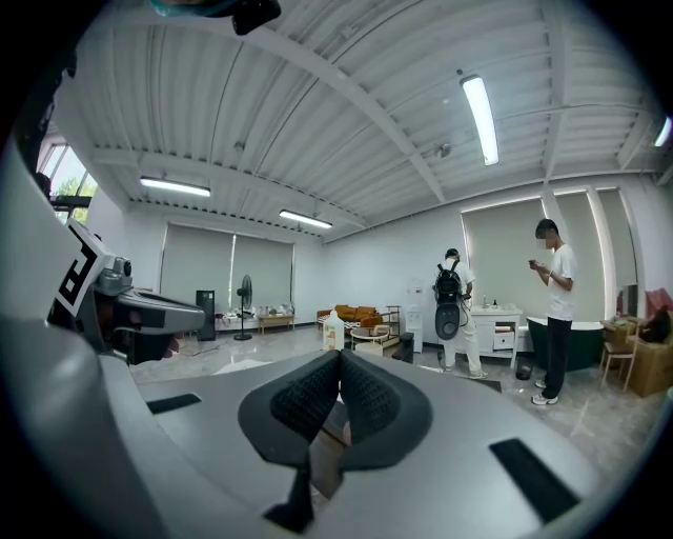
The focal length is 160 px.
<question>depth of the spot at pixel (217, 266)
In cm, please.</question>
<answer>371.5 centimeters</answer>
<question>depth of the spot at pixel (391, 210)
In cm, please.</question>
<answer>360.4 centimeters</answer>
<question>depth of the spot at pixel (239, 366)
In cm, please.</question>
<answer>140.8 centimeters</answer>
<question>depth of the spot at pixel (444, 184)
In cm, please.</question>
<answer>248.3 centimeters</answer>
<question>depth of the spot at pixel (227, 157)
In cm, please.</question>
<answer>182.5 centimeters</answer>
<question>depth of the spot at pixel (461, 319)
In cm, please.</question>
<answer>181.5 centimeters</answer>
